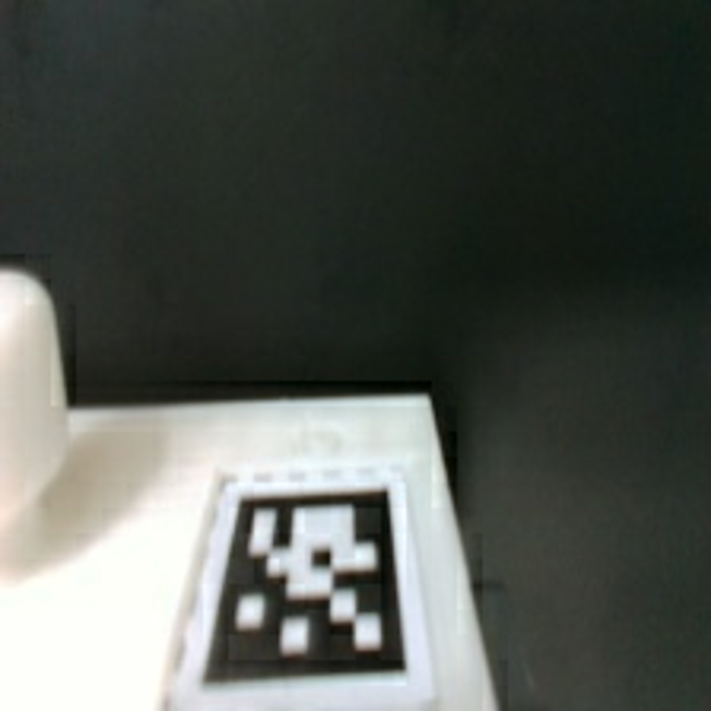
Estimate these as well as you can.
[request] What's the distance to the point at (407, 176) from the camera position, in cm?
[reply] 8 cm
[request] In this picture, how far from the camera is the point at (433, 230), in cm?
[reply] 8 cm
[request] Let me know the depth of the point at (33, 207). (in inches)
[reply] 3 in
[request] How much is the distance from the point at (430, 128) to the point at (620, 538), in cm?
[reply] 6 cm
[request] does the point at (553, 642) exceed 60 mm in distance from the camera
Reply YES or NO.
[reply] YES
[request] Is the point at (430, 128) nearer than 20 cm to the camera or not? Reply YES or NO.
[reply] YES
